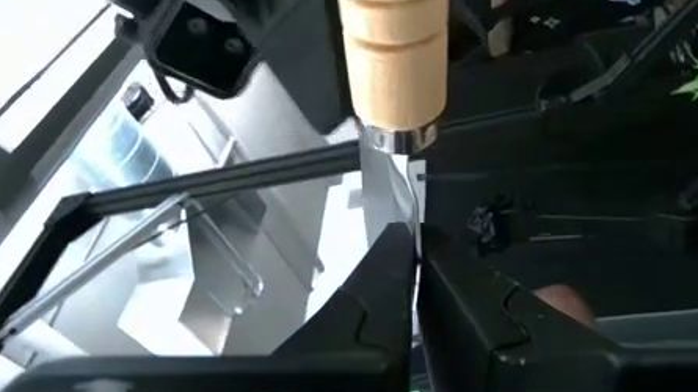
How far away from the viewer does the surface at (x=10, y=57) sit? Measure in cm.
The camera is 145.3 centimeters from the surface at (x=10, y=57).
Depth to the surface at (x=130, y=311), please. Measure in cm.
The camera is 241.1 centimeters from the surface at (x=130, y=311).
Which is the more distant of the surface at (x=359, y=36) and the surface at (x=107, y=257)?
I think the surface at (x=107, y=257).
